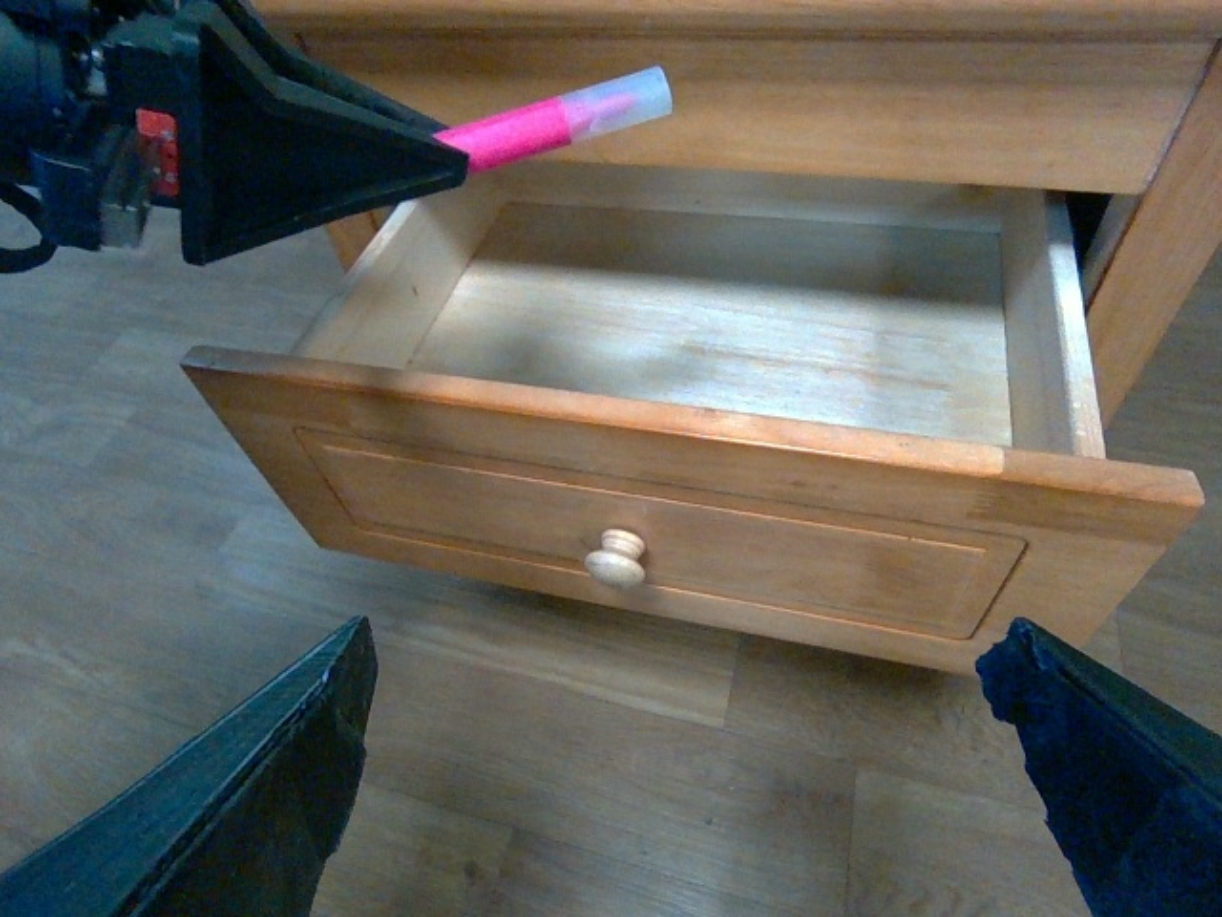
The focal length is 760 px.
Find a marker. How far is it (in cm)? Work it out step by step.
Position in the image: (518, 130)
Edge pixels: (462, 151), (668, 89)
Size in pixels = √((668 − 462)² + (151 − 89)²) = 215 px
Physical size ≈ 7.0 cm
Depth = focal length × physical size ÷ size in pixels = 760 × 7.0 ÷ 215 = 24.7 cm
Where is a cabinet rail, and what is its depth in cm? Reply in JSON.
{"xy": [766, 75], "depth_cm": 31.2}
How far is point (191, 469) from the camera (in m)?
0.844
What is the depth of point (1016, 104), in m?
0.296
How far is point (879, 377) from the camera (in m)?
0.411
